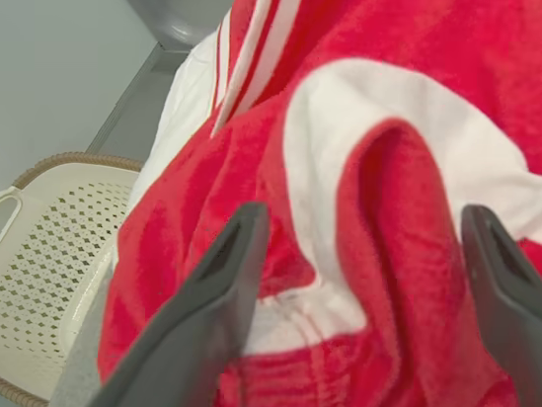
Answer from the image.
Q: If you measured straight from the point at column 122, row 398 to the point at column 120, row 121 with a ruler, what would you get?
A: Around 699 mm.
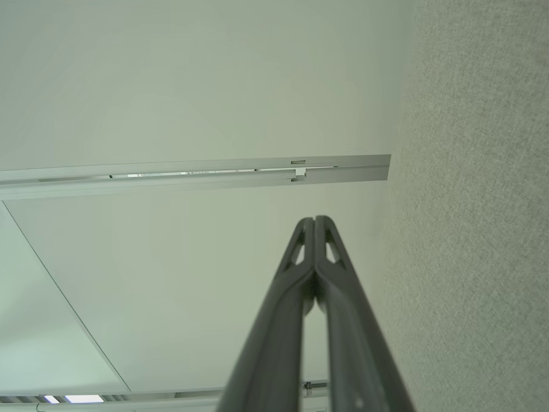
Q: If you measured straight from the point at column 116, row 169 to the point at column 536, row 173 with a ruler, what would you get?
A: Around 794 mm.
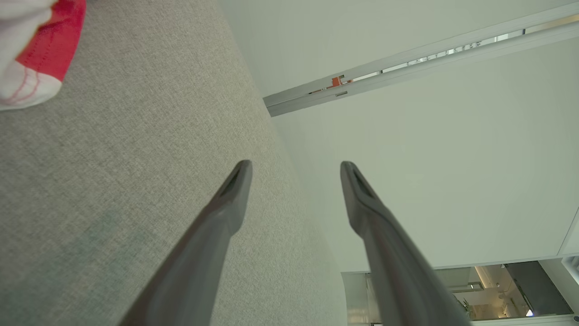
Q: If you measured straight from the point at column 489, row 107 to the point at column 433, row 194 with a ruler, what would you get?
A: Around 333 mm.
